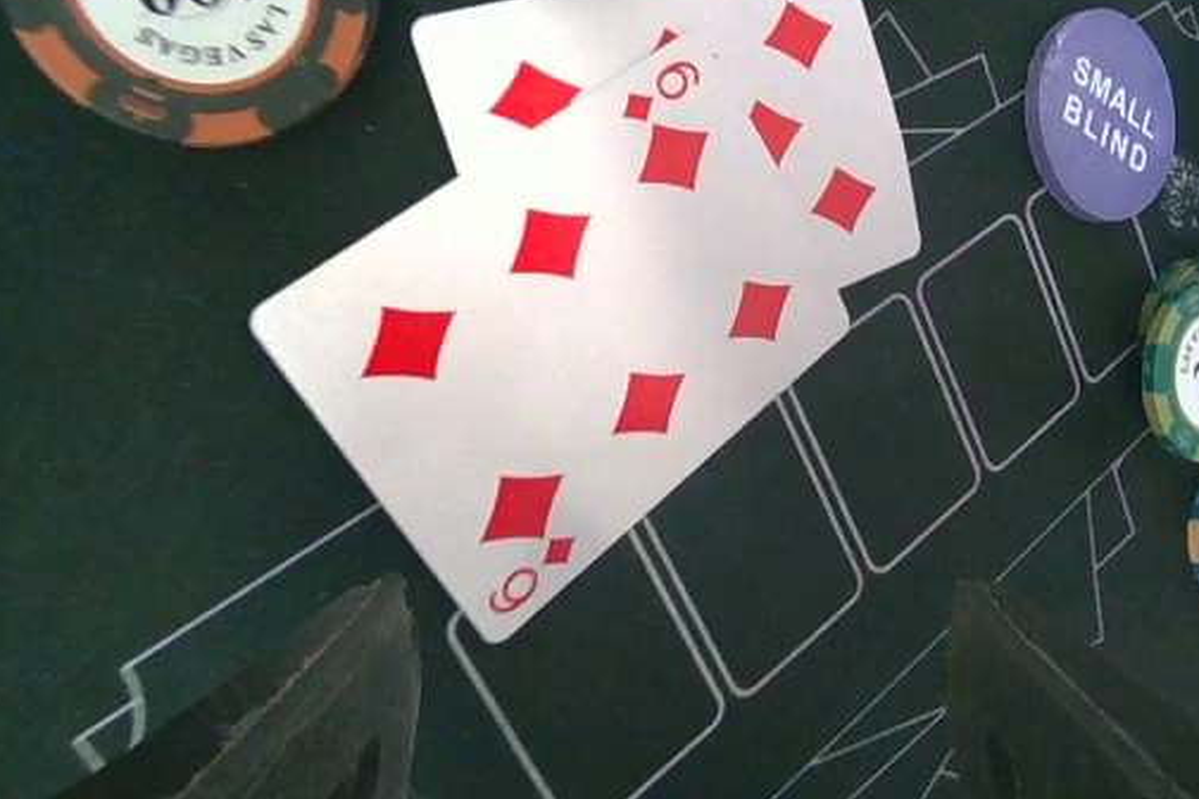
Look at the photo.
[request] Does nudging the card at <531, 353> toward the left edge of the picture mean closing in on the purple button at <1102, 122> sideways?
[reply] no
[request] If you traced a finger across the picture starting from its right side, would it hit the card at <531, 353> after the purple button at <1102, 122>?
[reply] yes
